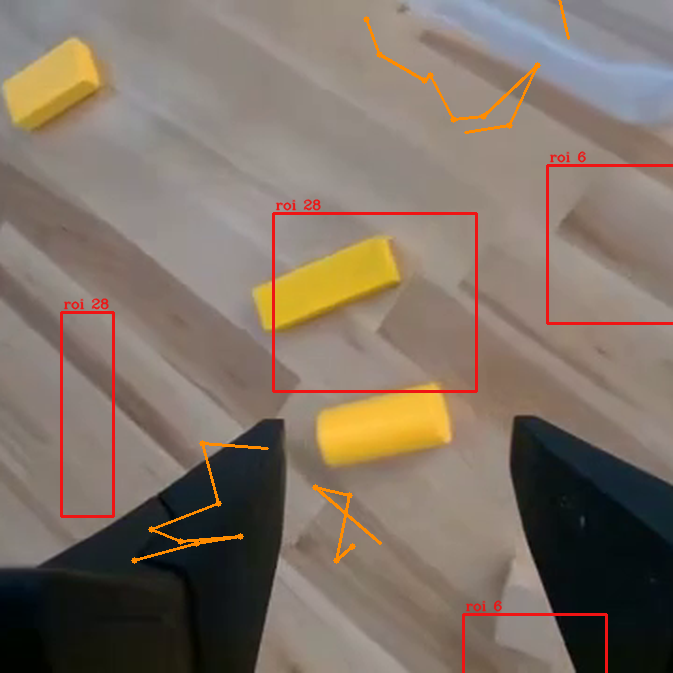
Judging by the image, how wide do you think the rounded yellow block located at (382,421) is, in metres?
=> 0.030
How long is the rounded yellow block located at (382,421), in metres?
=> 0.065
